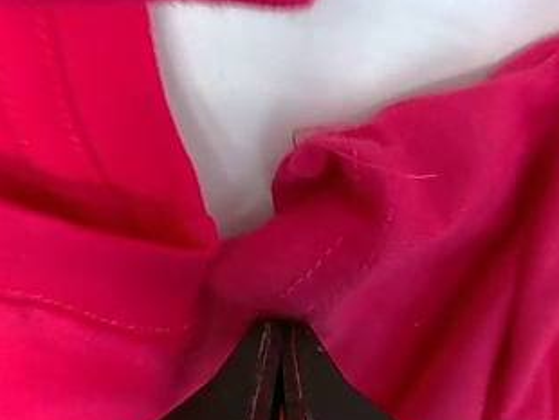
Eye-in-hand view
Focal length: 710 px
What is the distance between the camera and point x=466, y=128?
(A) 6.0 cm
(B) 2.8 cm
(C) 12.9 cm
(C) 12.9 cm

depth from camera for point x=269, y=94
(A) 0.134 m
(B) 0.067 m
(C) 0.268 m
(A) 0.134 m

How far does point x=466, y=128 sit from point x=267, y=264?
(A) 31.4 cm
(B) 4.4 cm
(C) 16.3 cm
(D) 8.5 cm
(B) 4.4 cm

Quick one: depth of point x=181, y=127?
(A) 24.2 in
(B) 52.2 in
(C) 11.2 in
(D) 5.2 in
(D) 5.2 in

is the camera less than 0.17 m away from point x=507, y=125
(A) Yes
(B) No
(A) Yes

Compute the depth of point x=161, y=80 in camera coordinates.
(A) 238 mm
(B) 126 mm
(B) 126 mm

